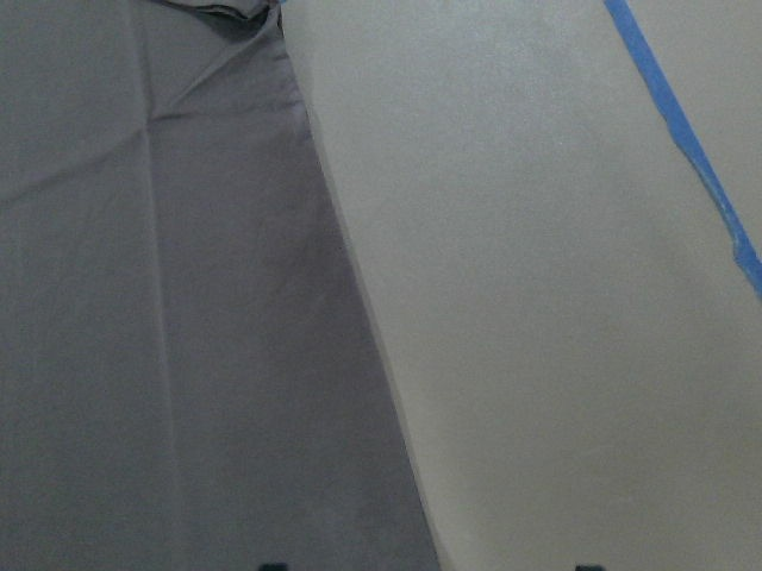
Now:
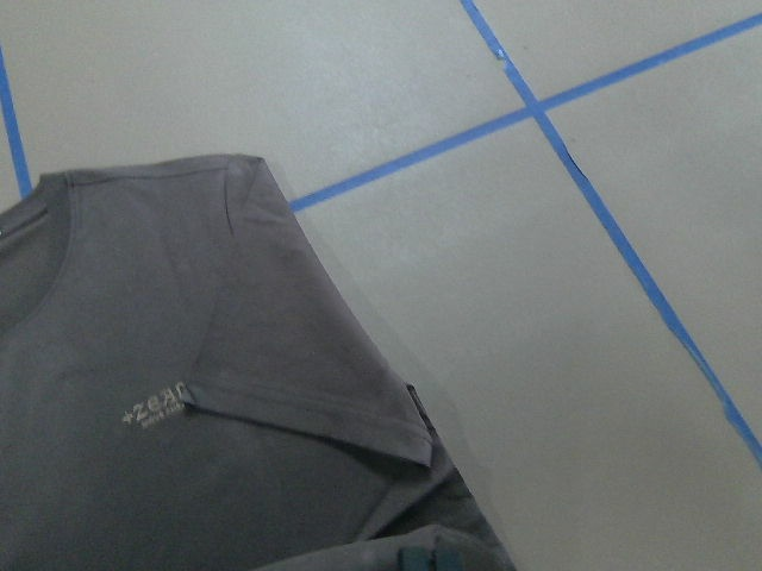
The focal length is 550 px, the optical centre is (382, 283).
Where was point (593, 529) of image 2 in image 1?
[456, 293]
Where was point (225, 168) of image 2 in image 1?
out of view
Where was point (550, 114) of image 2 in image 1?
out of view
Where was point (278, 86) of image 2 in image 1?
out of view
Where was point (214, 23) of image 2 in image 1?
out of view
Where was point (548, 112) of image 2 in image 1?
out of view
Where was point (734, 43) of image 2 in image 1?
out of view
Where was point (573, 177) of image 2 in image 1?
out of view
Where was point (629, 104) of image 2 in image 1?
out of view
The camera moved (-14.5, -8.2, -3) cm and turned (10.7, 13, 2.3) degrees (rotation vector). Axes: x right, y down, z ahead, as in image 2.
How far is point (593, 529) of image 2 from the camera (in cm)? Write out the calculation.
Match in image 1: (456, 293)
Lens distortion: small
Corrected for the turn = (456, 293) rotated by (-10.7, -13, -2.3) degrees = (333, 397)
Parallax in x = 333 - 593 = -260 px
Pixels from centre = 333 - 382 = -49 px
Depth = (focal length * move right - pixels from centre * move ahead) / parallax = (550 * (-14.5) - (-49) * (-3)) / (-260) = (-7975 - 147) / (-260) = -8122 / (-260) = 31.2 cm
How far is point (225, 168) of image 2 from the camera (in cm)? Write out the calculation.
Match in image 1: out of view, so can't triangulate
Depth by eye ~ 41.8 cm
